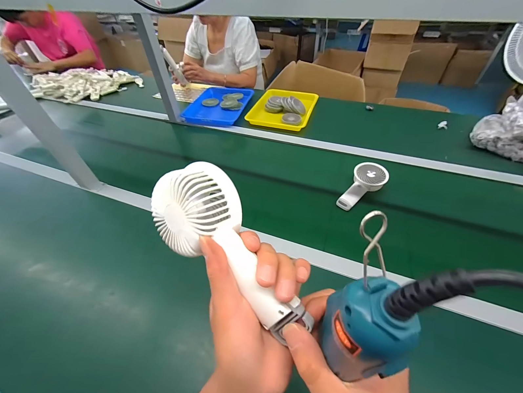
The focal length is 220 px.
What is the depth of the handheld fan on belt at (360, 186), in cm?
63.7
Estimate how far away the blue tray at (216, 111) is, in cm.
107.7
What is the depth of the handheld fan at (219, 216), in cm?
19.5
